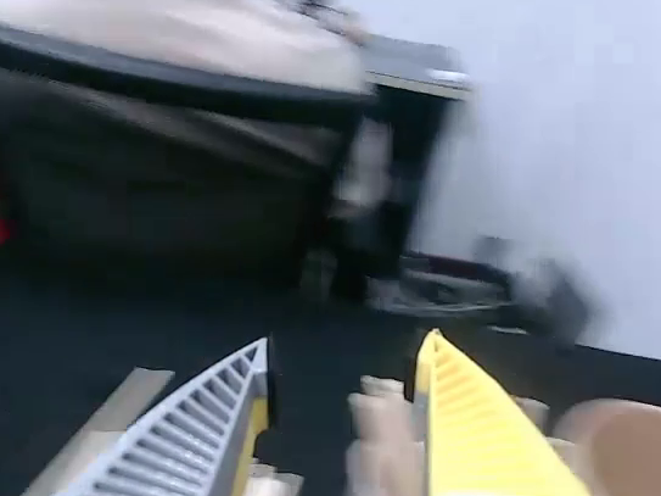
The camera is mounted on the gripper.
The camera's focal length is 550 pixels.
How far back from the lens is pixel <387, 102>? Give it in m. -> 1.844
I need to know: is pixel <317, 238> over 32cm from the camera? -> yes
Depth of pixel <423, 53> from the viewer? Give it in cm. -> 200.5
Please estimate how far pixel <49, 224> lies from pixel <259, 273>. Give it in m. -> 0.257
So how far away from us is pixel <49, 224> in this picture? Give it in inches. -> 24.9
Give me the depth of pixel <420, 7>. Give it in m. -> 1.953
